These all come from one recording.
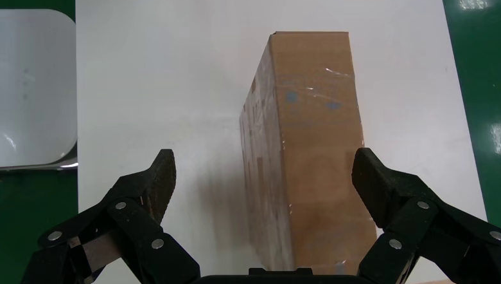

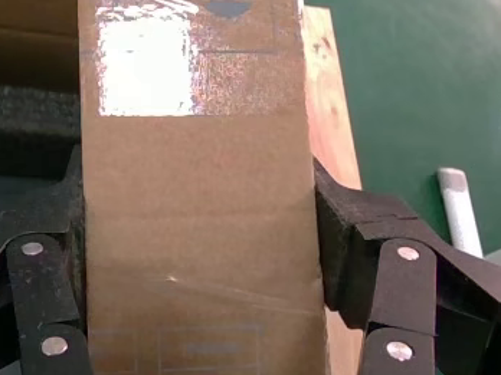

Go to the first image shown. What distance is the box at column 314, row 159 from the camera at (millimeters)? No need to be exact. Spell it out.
one hundred fifty-three millimetres
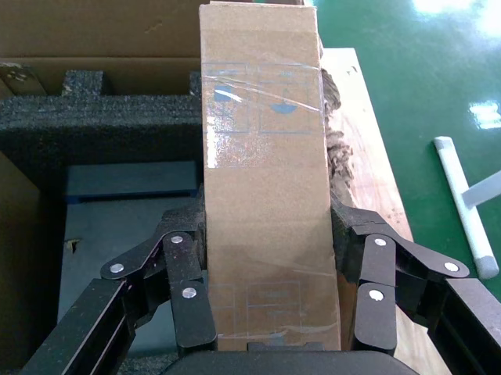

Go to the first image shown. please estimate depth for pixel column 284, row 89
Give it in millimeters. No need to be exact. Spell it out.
one hundred fifty-seven millimetres
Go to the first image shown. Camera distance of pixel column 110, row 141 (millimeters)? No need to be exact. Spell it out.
three hundred ninety millimetres
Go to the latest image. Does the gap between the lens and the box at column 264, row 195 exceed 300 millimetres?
no
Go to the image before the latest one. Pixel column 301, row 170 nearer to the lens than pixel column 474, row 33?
yes
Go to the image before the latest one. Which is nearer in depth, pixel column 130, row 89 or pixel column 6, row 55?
pixel column 130, row 89
